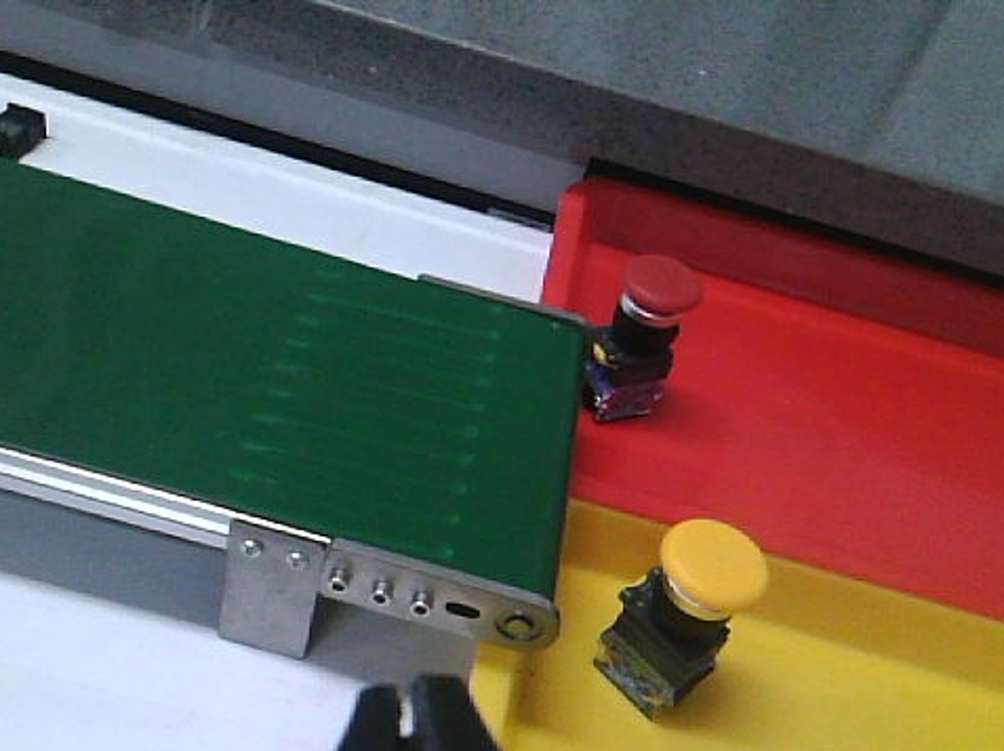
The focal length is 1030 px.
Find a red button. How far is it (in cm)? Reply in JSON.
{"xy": [661, 285], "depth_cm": 46.1}
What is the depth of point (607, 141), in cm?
55.7
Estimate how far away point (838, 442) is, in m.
0.527
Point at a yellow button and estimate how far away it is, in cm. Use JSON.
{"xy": [714, 566], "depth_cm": 35.4}
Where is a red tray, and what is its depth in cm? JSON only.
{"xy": [872, 409], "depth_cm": 55.0}
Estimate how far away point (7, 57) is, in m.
0.612
